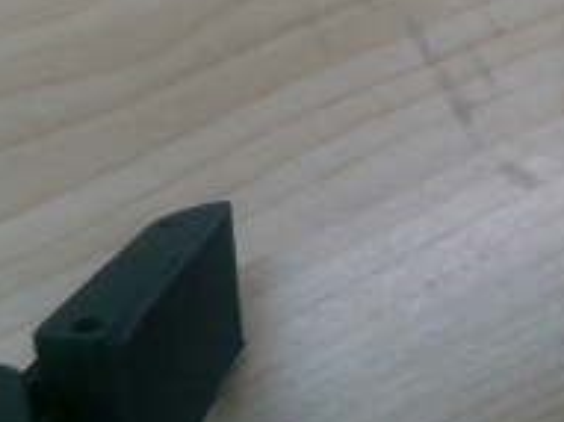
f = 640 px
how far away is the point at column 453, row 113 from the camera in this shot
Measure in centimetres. 12.4 centimetres
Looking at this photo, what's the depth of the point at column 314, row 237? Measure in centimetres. 11.8 centimetres
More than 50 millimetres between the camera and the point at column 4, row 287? Yes
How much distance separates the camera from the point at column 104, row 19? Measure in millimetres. 140 millimetres
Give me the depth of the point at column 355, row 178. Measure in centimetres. 12.1 centimetres
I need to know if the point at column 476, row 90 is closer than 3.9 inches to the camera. No
